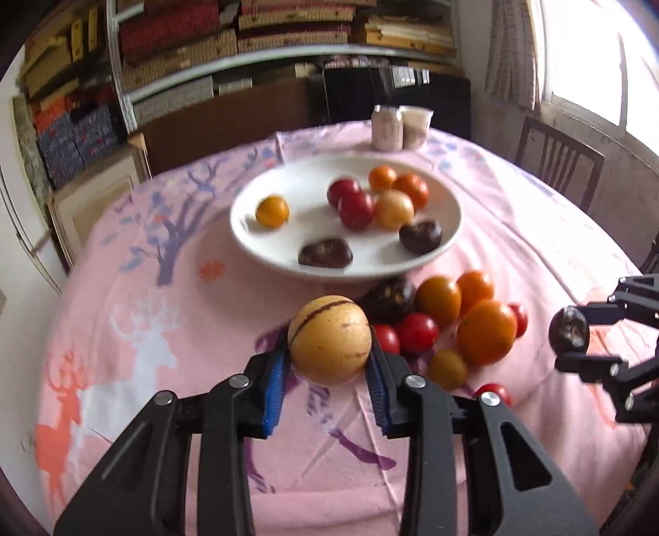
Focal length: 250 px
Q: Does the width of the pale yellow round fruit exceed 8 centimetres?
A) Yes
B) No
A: B) No
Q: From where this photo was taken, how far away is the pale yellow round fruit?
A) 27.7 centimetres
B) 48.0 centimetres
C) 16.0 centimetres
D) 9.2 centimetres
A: D) 9.2 centimetres
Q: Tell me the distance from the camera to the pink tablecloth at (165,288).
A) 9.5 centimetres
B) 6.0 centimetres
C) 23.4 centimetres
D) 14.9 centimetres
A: C) 23.4 centimetres
